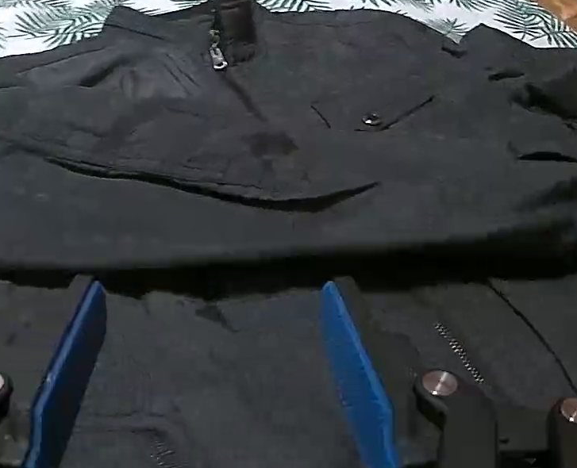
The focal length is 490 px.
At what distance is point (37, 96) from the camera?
314mm

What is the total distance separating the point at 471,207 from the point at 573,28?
0.50 metres

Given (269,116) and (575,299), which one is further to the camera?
(269,116)

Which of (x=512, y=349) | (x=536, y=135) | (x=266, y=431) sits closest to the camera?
(x=266, y=431)

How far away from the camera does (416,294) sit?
24.7cm

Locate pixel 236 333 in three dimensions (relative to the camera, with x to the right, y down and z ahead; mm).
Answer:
(-23, 46, 223)

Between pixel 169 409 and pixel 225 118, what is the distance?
0.22 meters

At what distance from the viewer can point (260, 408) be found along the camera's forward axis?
19.6 centimetres

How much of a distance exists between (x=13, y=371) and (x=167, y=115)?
0.28 metres

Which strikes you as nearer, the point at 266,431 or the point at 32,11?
the point at 266,431

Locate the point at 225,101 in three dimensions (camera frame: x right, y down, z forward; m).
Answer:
(-0.050, -0.106, 0.382)

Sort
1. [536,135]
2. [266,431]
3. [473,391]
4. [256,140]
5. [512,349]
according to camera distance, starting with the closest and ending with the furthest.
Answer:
[473,391], [266,431], [512,349], [256,140], [536,135]

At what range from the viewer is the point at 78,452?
0.17m

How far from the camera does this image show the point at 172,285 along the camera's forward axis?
0.24m

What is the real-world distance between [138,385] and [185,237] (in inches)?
3.59

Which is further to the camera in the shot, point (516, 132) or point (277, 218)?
point (516, 132)

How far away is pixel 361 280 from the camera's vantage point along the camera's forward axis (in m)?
0.25

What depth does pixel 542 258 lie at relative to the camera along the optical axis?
26.1 cm

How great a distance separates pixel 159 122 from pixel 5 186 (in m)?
0.11

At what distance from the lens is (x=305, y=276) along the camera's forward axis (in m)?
0.25

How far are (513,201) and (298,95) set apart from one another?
0.21 meters

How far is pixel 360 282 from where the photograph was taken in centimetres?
25.0

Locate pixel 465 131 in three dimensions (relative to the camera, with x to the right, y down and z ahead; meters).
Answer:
(0.149, -0.080, 0.380)
